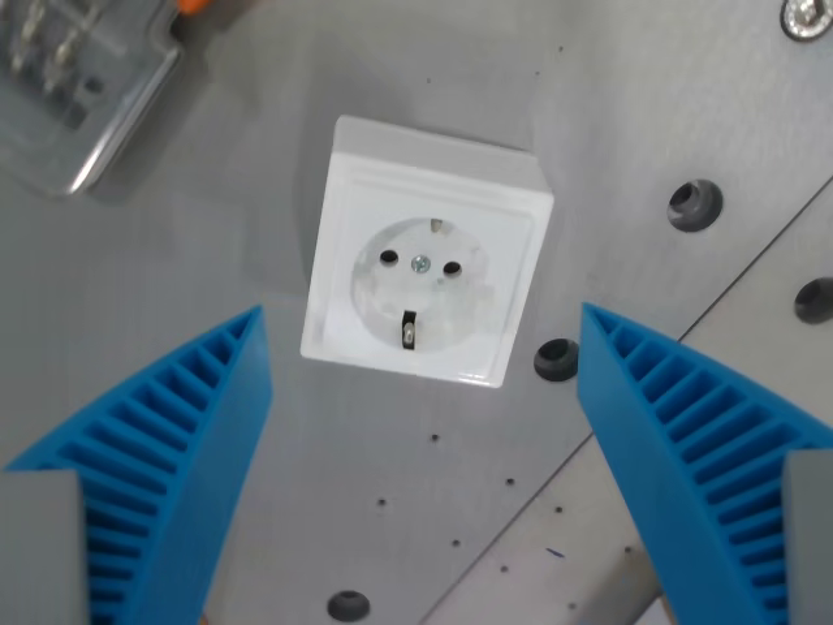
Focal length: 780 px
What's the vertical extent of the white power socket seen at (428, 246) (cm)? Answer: 5.1
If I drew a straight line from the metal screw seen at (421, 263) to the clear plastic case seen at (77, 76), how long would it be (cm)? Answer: 10.8
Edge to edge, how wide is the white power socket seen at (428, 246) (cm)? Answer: 5.9
